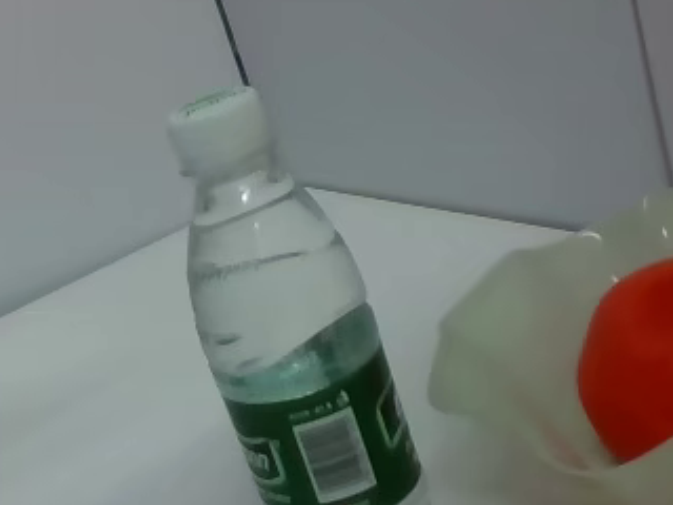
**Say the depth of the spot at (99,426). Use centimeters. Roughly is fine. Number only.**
65

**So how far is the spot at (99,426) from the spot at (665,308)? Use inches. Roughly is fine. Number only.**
12

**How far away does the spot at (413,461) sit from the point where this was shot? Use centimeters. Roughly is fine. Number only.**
45

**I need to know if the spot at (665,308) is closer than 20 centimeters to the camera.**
no

